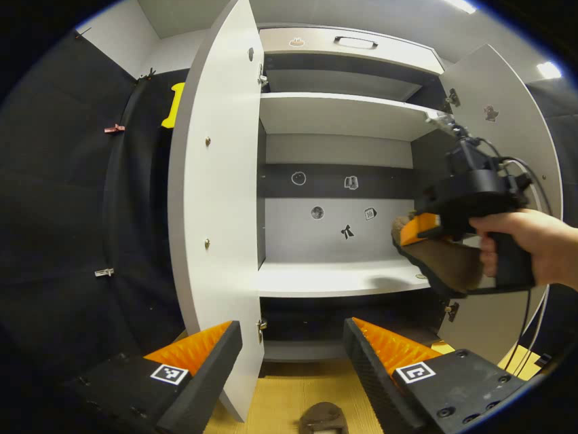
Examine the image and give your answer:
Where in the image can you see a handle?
[355, 41]

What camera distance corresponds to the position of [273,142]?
65.1 centimetres

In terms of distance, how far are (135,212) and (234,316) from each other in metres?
0.797

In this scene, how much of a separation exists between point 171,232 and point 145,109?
104.6 cm

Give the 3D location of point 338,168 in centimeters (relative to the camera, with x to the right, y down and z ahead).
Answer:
(15.4, -17.5, 65.5)

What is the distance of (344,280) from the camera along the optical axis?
44.8 centimetres

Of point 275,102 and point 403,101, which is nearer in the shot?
point 275,102

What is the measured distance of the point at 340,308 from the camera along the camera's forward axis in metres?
0.625

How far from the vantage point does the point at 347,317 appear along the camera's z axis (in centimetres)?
56.2

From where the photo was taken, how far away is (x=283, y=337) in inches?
18.52

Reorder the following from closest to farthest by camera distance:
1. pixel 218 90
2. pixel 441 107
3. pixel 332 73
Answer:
pixel 218 90 < pixel 441 107 < pixel 332 73

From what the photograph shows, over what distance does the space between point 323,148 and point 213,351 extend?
2.183ft

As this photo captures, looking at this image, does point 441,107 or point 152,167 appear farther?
point 152,167

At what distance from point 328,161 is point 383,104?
11.29 inches

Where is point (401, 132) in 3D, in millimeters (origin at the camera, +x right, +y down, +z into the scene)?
(344, -294, 553)

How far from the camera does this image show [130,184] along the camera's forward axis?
0.745m

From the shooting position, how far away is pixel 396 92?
1.745 feet

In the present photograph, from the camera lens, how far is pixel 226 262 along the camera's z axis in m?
0.224
